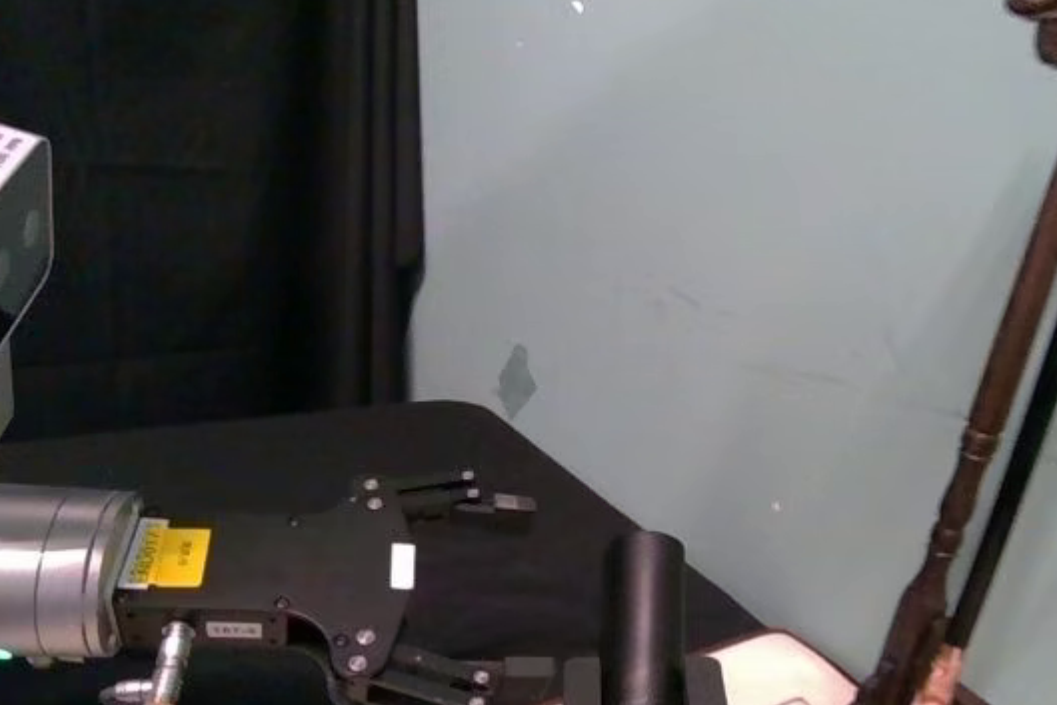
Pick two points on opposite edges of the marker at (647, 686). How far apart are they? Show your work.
Actual size ≈ 1.6 cm
Endpoints: (601, 685), (681, 687)
Size in the image = √((681 − 601)² + (687 − 685)²) = 80 px
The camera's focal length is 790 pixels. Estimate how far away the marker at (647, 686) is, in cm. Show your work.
Distance = focal length × actual size / size in the image = 790 × 1.6 / 80 = 15.8 cm
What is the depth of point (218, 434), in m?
0.689
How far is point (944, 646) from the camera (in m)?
0.290
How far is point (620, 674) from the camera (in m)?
0.161
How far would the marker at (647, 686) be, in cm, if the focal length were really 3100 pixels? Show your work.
Distance = focal length × actual size / size in the image = 3100 × 1.6 / 80 = 62.0 cm
